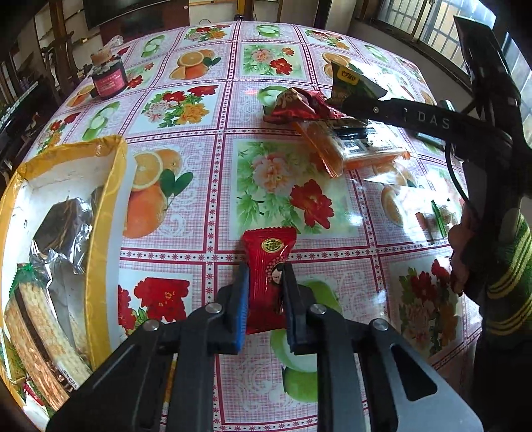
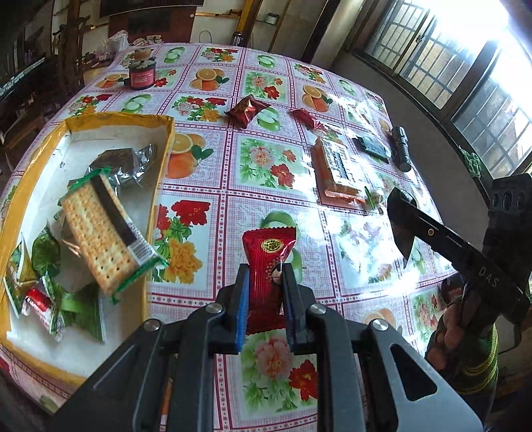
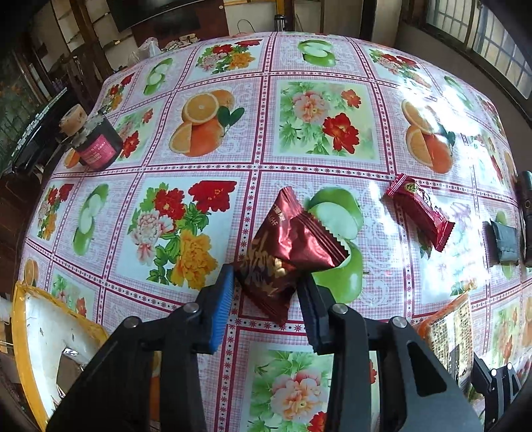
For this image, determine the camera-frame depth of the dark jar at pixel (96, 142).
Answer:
approx. 16.1 cm
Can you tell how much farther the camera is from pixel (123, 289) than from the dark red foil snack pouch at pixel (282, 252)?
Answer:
approx. 3.5 cm
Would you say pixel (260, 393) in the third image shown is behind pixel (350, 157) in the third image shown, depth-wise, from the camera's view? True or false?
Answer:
false
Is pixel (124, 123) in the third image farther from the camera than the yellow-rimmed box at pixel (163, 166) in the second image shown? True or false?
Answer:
true
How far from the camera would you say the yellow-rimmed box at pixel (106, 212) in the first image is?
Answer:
approx. 10.2 cm
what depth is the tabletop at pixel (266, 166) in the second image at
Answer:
approx. 26.2 cm
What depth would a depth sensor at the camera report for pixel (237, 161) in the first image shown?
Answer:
approx. 16.4 cm
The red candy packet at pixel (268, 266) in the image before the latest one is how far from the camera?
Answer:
approx. 11.5 cm
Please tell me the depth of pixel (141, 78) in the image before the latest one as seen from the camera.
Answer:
approx. 27.1 cm
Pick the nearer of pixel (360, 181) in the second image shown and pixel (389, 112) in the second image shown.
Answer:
pixel (360, 181) in the second image shown
